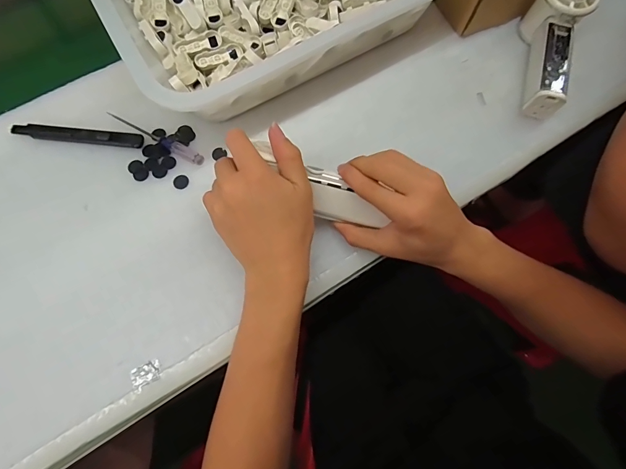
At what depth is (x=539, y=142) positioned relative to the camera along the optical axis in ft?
1.241

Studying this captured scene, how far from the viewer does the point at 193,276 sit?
0.335 m

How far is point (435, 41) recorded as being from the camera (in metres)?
0.423

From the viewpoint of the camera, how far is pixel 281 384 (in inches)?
11.26

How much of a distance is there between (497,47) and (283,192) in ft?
1.097

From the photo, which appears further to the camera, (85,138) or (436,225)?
(85,138)

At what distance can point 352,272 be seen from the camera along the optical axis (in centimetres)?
33.7

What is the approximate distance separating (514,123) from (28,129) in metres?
0.515

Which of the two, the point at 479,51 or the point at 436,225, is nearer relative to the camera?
the point at 436,225

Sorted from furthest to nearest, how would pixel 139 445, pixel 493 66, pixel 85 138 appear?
pixel 139 445
pixel 493 66
pixel 85 138

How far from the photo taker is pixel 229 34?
14.64 inches

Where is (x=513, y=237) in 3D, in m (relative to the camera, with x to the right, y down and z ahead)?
(0.508, 0.006, 0.925)

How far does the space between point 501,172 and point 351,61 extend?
0.209m

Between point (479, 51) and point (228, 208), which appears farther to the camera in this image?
point (479, 51)

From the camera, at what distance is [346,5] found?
36.3 centimetres

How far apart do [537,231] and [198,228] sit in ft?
2.753

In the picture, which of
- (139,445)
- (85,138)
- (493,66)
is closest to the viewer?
(85,138)

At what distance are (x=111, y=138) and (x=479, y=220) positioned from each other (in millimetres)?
860

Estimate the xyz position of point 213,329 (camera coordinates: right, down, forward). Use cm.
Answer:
(-8.7, 8.2, 32.0)

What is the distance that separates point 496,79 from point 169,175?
37.3 cm

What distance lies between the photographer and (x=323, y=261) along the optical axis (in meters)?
0.335

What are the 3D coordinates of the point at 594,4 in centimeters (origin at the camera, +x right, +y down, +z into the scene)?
(28.7, -23.5, 35.6)

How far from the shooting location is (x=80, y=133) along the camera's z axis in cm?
36.1
